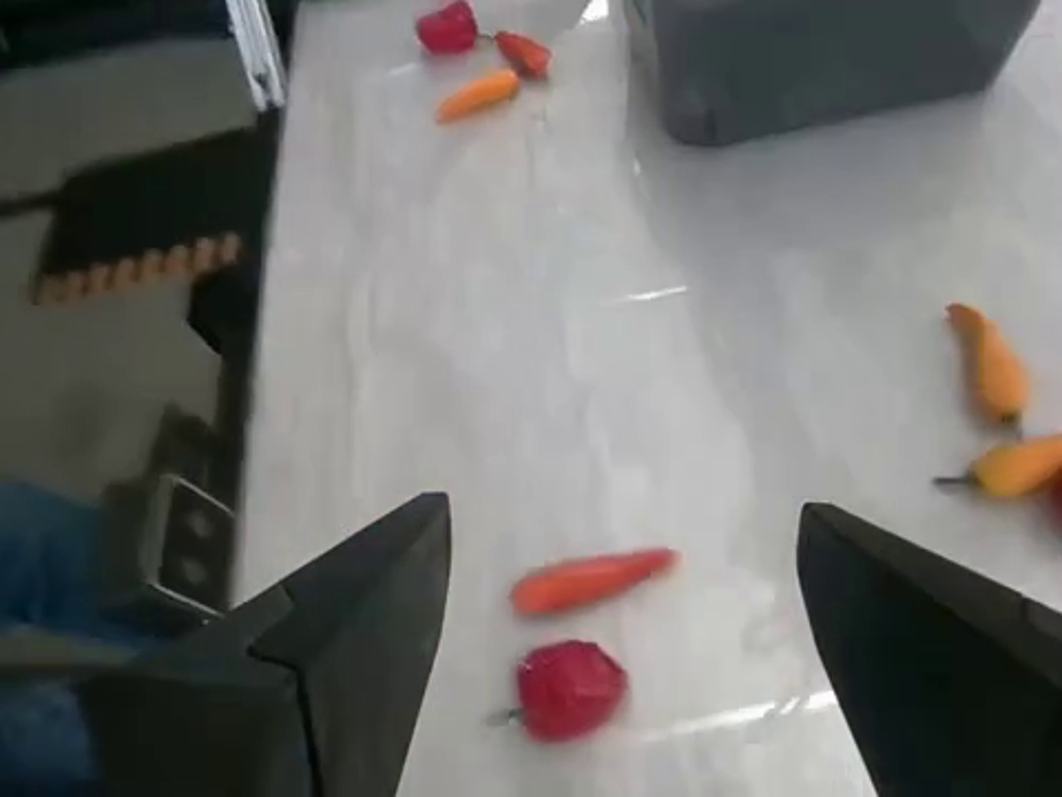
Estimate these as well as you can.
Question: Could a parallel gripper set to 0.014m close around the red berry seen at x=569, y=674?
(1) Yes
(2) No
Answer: (2) No

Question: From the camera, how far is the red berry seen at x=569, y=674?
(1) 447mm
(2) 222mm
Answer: (2) 222mm

